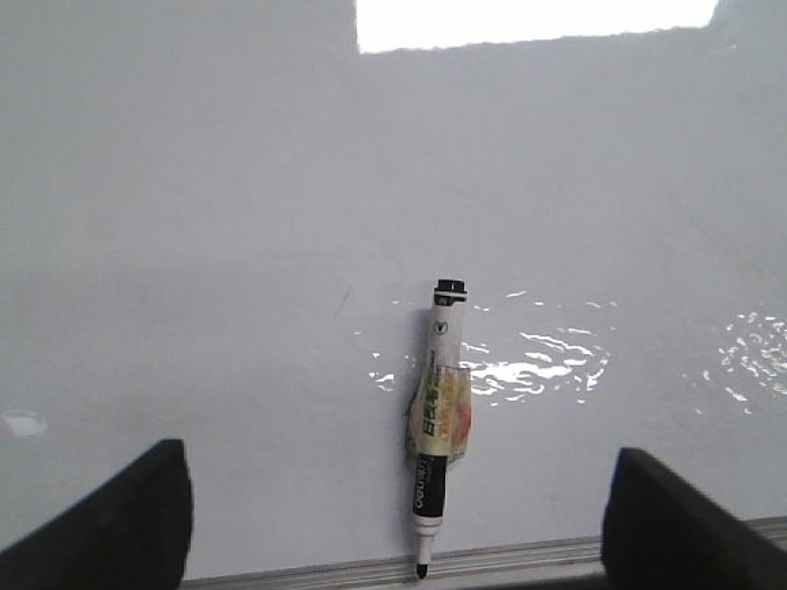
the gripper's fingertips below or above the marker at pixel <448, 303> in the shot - below
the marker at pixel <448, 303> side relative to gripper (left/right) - right
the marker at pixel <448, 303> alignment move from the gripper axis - 0.024 metres right, then 0.035 metres down
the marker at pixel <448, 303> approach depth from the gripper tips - 0.183 metres
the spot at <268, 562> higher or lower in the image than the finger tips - lower
